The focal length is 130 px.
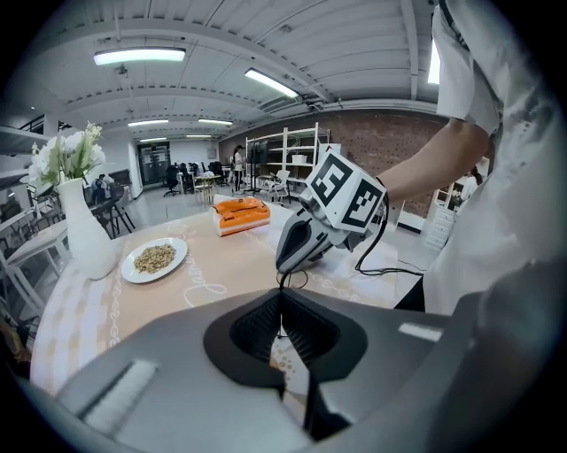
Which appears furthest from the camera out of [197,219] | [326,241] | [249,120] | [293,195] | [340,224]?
[249,120]

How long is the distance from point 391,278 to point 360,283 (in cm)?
8.0

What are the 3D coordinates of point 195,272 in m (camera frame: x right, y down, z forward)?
(-0.152, 0.092, 0.215)

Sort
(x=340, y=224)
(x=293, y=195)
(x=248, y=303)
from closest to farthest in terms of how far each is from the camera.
(x=248, y=303) < (x=340, y=224) < (x=293, y=195)

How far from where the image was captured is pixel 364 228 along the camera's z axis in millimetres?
155

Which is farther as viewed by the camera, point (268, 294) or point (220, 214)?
point (220, 214)

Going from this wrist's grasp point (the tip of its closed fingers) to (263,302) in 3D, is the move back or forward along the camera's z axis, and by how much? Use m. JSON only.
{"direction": "back", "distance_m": 0.026}

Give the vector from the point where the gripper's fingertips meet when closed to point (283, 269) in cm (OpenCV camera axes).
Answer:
(0.3, 2.3, 10.3)

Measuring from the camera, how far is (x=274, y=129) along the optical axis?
4.071m

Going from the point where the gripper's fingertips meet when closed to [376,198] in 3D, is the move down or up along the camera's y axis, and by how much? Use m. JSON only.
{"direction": "up", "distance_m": 0.083}

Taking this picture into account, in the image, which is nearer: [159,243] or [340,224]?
[340,224]

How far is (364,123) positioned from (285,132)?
6.740 feet

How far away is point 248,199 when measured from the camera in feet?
1.232

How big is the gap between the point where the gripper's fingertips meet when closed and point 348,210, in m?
0.098

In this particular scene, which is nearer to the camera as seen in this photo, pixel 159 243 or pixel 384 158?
pixel 159 243

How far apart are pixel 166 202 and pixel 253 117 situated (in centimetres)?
407.8

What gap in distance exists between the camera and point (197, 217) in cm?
44.7

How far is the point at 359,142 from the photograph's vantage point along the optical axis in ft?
8.654

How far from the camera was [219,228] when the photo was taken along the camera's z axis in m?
0.325

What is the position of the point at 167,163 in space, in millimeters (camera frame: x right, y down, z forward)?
(-4829, -2666, 4582)

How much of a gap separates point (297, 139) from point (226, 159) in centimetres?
326.3

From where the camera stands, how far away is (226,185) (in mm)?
4792

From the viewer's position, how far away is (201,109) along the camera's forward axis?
10.108 ft

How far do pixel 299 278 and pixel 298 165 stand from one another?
3.881 meters

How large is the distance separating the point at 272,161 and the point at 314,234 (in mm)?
4430

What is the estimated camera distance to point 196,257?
25.5 cm

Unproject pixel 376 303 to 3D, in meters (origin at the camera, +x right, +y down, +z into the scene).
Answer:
(0.157, 0.128, 0.165)
